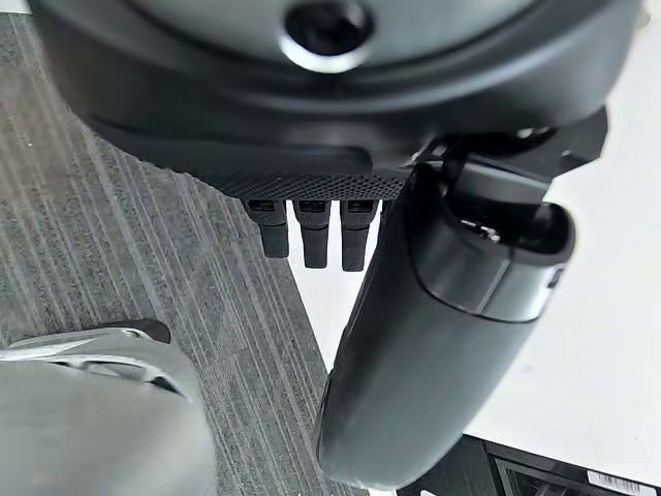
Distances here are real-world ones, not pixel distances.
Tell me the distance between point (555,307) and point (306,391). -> 50.4 cm
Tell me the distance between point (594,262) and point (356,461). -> 27.5 cm
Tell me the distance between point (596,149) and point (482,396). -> 5.6 cm
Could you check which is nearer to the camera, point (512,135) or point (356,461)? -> Point (512,135)
